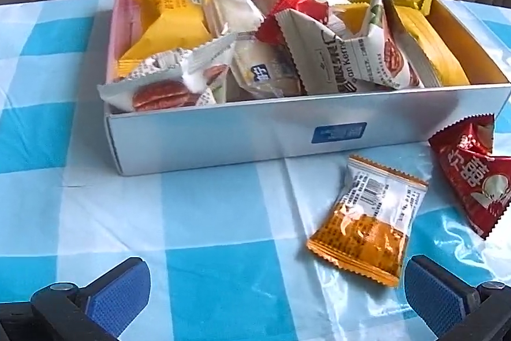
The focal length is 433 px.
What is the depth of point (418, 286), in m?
0.13
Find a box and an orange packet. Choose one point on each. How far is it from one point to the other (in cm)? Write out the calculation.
Box: pixel (221, 140), depth ≈ 22.9 cm
Orange packet: pixel (368, 221), depth ≈ 22.0 cm
Gap in the image plane ≈ 8.8 cm
Depth gap = 22.9 - 22.0 = 0.9 cm
Distance = √(gap in the image plane² + depth gap²) = √(8.8² + 0.9²) = 8.8 cm
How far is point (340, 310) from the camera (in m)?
0.20
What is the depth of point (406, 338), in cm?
18.9
